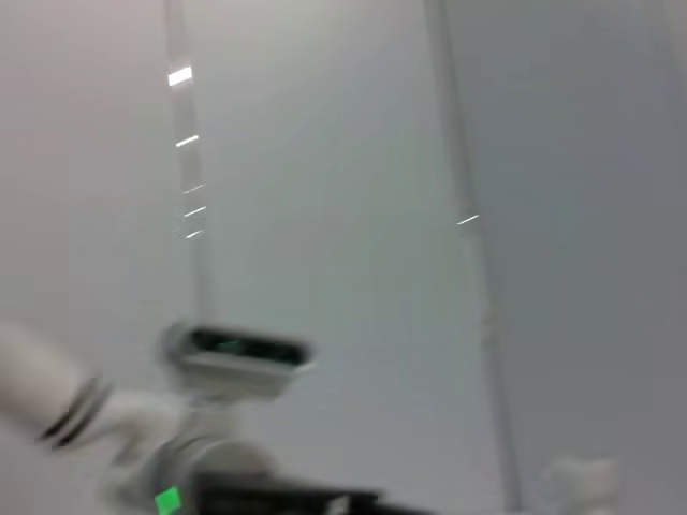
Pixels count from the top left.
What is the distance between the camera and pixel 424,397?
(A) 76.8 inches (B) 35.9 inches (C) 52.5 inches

B

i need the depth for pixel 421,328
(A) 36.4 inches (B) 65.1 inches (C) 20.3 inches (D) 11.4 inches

A

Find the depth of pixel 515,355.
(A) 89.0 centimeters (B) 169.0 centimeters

A

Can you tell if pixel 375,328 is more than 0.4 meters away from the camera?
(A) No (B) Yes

B

